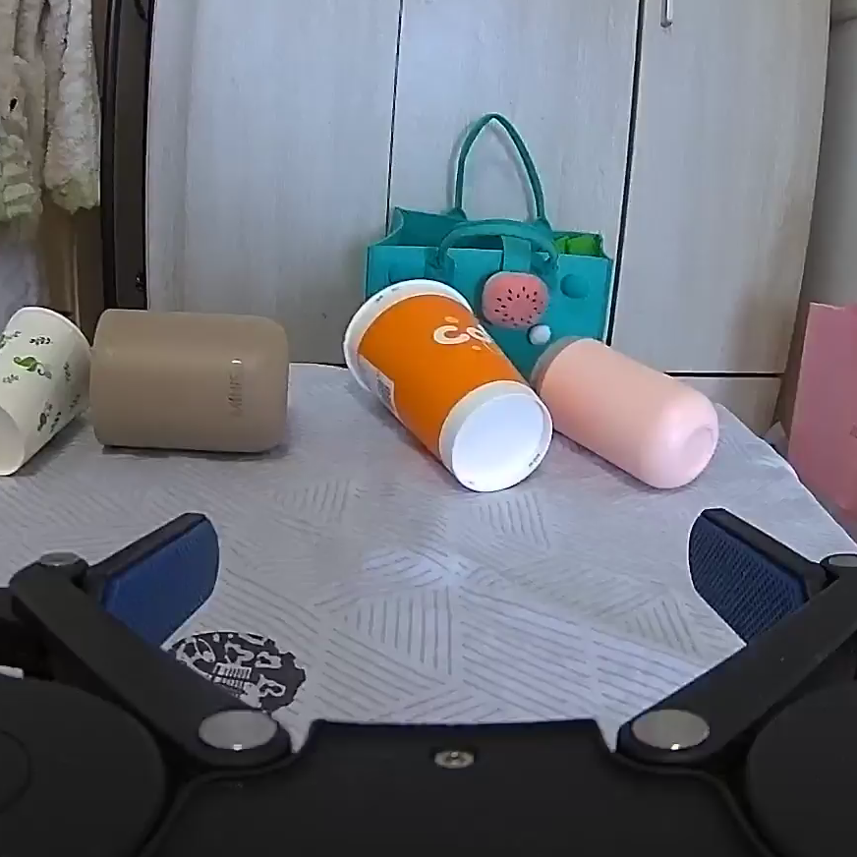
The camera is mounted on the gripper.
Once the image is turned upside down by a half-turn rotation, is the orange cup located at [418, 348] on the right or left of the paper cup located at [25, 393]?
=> left
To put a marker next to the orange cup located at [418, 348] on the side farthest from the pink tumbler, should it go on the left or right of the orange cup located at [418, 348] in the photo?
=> left
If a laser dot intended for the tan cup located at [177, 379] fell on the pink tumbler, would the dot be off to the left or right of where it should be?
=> right
